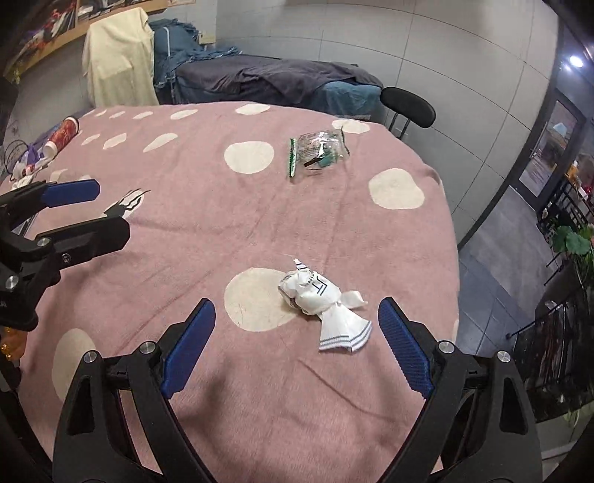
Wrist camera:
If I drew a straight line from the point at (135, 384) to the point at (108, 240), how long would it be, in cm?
7 centimetres.
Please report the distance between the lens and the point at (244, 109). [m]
0.40 metres.
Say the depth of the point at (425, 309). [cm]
16 centimetres.
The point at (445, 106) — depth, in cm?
80 centimetres.
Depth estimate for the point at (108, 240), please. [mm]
85 millimetres.
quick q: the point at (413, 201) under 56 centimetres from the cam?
Yes.
